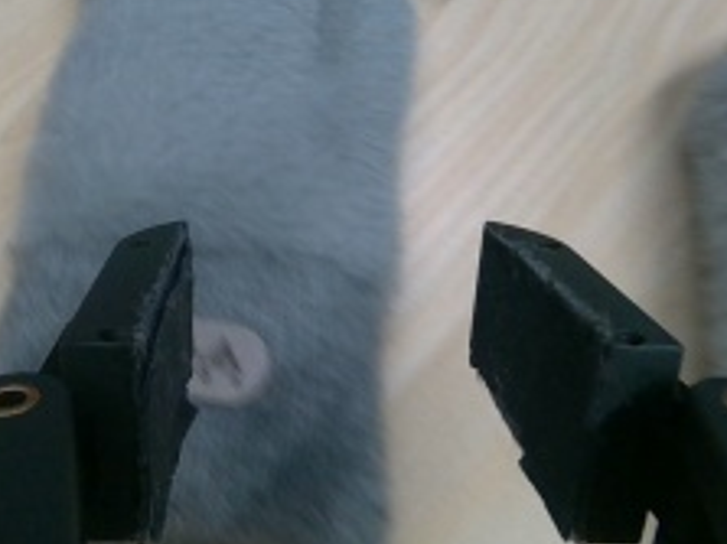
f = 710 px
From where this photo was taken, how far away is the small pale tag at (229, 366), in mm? 137 mm
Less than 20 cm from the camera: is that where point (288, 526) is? Yes
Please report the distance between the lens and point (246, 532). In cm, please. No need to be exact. 13 cm
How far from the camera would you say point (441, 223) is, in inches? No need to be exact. 8 in
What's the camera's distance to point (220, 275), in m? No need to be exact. 0.15 m
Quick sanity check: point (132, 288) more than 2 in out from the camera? Yes
